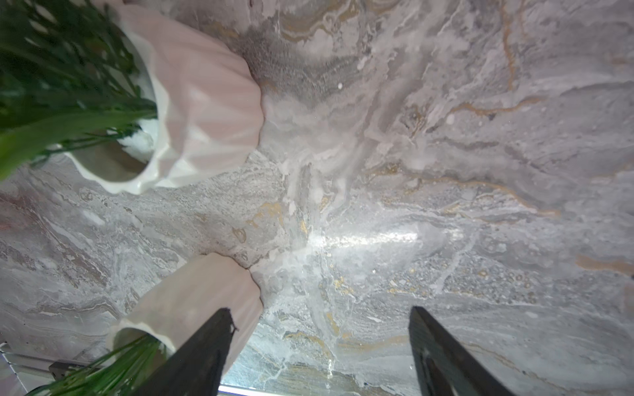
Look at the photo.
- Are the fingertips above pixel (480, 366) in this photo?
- Yes.
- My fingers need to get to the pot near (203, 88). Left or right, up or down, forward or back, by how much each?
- Left 58 mm; up 82 mm; forward 59 mm.
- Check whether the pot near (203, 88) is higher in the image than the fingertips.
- Yes.
